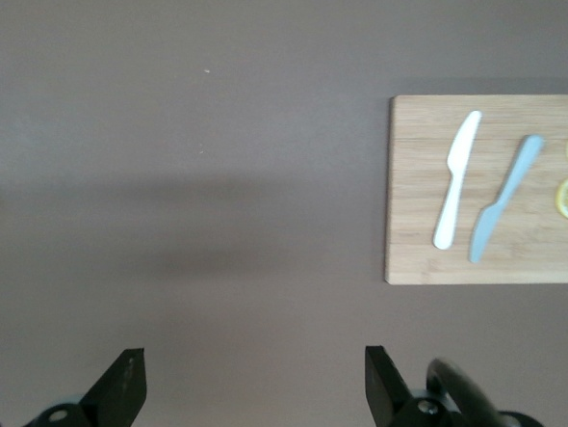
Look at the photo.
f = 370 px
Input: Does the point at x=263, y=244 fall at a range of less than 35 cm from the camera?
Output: Nope.
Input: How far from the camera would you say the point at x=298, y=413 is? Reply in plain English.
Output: The estimated depth of the point at x=298, y=413 from the camera is 52.1 cm.
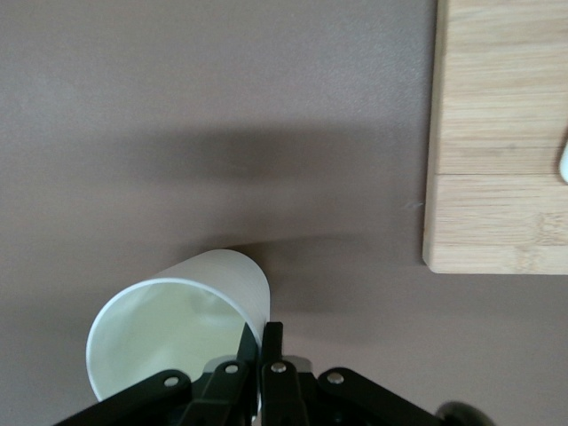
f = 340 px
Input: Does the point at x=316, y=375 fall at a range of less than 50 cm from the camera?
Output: Yep.
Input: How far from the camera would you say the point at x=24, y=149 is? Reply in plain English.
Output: The estimated depth of the point at x=24, y=149 from the camera is 20.9 cm.
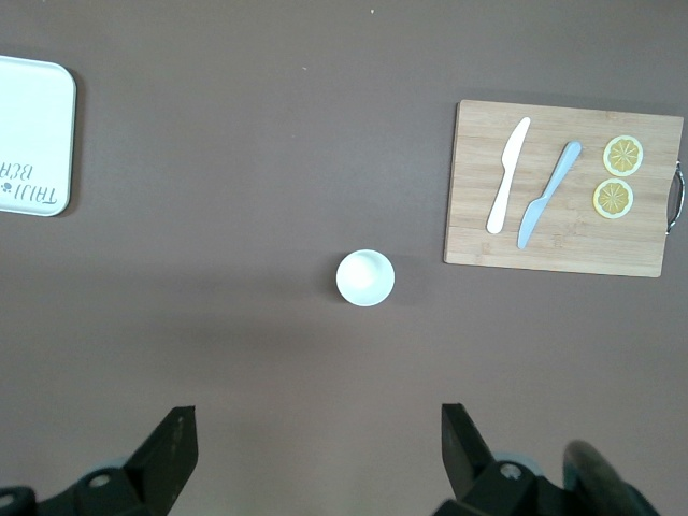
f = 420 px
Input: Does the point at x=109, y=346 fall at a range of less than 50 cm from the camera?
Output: Nope.
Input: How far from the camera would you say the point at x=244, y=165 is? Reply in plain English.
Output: The estimated depth of the point at x=244, y=165 from the camera is 61.8 cm.
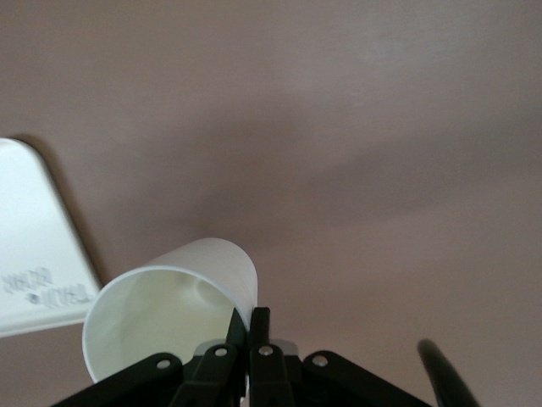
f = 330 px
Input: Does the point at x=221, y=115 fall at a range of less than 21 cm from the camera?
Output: Nope.
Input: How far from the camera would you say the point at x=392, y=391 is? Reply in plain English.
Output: The estimated depth of the point at x=392, y=391 from the camera is 9.3 cm.
